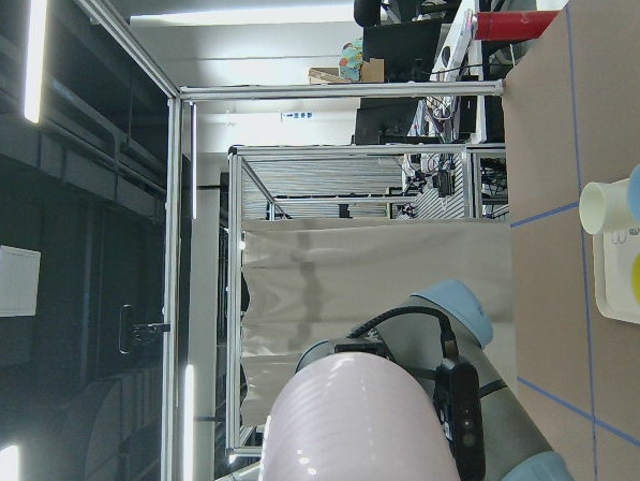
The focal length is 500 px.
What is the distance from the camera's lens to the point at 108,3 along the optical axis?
0.933 meters

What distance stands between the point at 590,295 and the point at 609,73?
15.35 inches

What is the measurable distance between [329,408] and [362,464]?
27 mm

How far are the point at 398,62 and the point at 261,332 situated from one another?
1285 millimetres

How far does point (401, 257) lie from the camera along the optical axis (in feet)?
6.178

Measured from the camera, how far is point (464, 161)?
1.948 meters

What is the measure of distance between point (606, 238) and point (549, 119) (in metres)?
0.339

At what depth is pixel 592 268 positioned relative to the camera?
0.896m

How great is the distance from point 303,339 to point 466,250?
700 mm

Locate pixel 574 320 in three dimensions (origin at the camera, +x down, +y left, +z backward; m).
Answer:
(0.156, -0.497, -0.971)

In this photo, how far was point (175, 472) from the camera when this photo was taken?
4.346 ft

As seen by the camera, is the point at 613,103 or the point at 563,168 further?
the point at 563,168

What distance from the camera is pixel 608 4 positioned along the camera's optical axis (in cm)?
81.9

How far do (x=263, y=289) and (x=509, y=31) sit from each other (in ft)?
3.970

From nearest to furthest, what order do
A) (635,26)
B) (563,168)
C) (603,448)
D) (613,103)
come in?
(635,26)
(613,103)
(603,448)
(563,168)

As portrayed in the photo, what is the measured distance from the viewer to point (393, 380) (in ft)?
0.570

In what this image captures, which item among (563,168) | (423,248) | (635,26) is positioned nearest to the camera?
(635,26)

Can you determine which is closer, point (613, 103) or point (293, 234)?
point (613, 103)

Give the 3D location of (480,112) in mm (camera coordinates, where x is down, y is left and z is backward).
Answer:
(-511, -641, -1969)

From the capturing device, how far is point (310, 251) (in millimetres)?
1902

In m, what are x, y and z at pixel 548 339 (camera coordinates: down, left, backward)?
(0.218, -0.503, -1.094)

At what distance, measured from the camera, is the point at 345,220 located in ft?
6.323

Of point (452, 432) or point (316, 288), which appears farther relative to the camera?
point (316, 288)
